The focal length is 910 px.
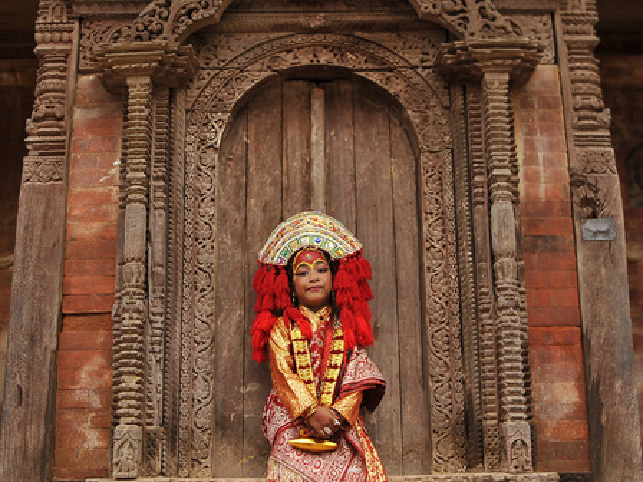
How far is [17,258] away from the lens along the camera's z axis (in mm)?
5374

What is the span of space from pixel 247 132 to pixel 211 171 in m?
0.40

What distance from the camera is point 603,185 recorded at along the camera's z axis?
5.53 m

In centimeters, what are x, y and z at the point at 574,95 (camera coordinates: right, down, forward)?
(157, -90, 572)

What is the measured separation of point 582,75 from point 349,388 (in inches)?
100

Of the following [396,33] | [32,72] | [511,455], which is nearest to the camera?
[511,455]

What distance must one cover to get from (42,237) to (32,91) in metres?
3.59

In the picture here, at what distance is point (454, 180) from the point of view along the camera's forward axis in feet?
18.5

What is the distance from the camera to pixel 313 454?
464 cm

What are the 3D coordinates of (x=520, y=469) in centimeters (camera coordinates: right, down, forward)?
(107, 123, 488)

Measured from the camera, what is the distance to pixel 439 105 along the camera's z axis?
5.78 m

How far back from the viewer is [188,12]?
5585 millimetres

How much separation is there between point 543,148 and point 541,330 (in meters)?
1.14

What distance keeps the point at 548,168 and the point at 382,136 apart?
1.06 m

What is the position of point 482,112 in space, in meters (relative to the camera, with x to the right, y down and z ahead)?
(0.98, -0.78, 5.56)

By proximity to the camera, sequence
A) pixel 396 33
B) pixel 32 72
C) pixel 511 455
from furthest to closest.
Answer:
pixel 32 72, pixel 396 33, pixel 511 455

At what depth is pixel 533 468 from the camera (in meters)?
4.95

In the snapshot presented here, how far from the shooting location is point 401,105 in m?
5.81

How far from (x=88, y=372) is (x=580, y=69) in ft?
11.6

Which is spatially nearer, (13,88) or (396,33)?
(396,33)

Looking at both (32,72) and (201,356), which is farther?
(32,72)

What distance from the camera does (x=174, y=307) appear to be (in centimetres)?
533
